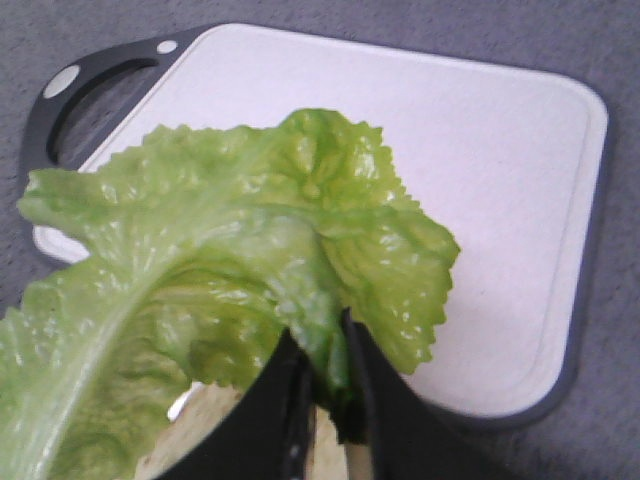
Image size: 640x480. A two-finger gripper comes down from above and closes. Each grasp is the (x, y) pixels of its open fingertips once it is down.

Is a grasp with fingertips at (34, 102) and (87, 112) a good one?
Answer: Yes

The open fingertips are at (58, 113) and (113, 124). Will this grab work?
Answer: No

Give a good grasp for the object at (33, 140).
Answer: [[24, 106], [94, 114]]

